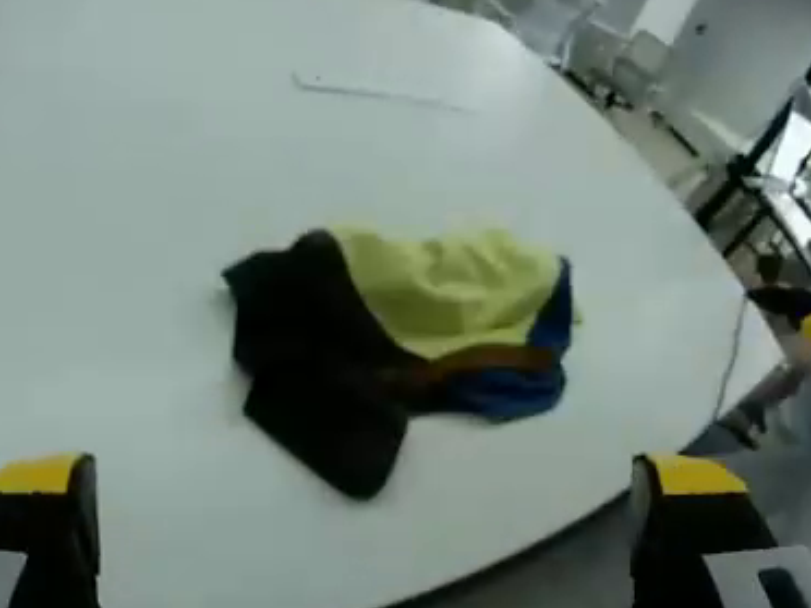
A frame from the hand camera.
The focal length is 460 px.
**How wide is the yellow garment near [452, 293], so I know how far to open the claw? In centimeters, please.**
Around 8.6 cm across.

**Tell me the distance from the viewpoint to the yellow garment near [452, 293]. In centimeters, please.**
33.5 cm from the camera.

